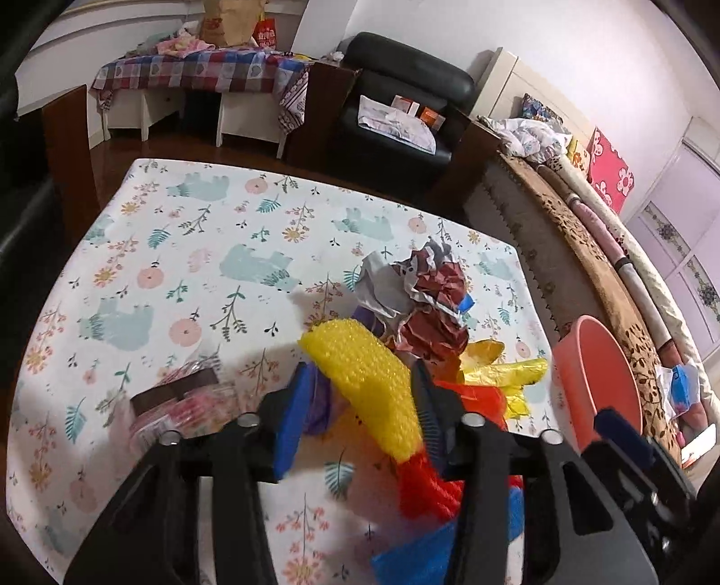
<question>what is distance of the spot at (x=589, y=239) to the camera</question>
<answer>About 70.8 centimetres.</answer>
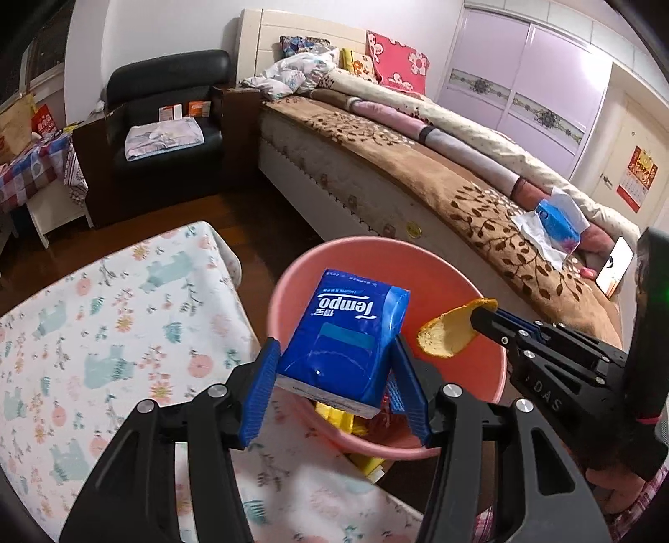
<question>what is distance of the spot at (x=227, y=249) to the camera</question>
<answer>About 37.5 centimetres.</answer>
